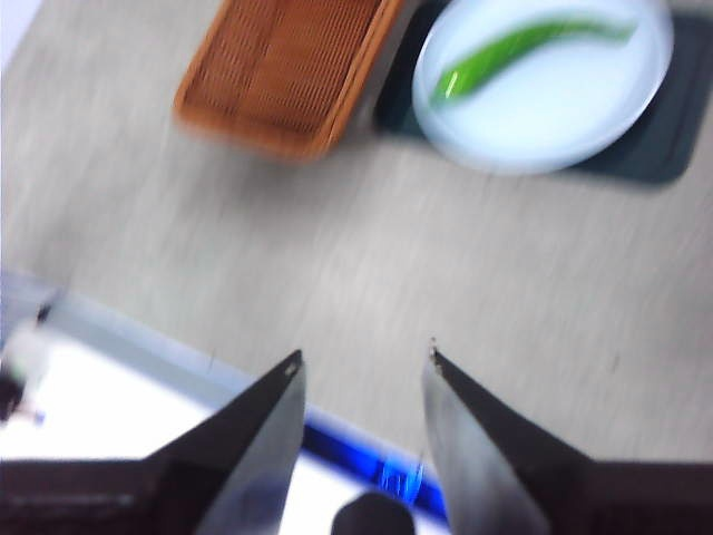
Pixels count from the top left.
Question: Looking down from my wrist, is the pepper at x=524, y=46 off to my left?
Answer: no

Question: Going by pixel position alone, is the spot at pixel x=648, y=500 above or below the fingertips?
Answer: below

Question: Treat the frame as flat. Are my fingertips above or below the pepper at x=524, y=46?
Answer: below

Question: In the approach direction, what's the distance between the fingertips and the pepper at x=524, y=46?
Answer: approximately 36.2 centimeters

